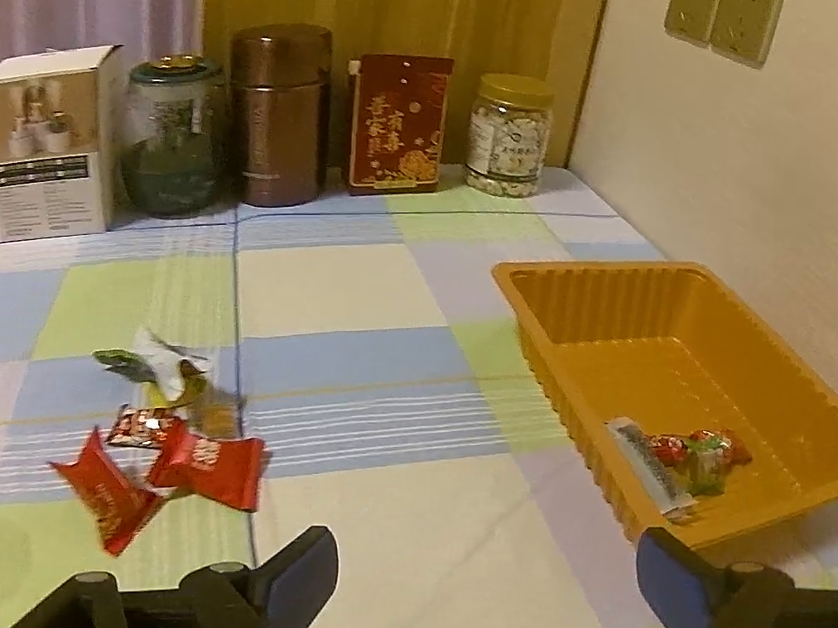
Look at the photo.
In this shot, the vertical image direction of the small nut jar with respect to the orange bin located at (659, 347) is up.
Measured against the orange bin located at (659, 347), the brown canister falls to the left in the image.
If the orange bin located at (659, 347) were picked up and set down at the small nut jar, it would have traveled across the image to the left.
Toward the orange bin located at (659, 347), the brown canister must move in the image in this vertical direction: down.
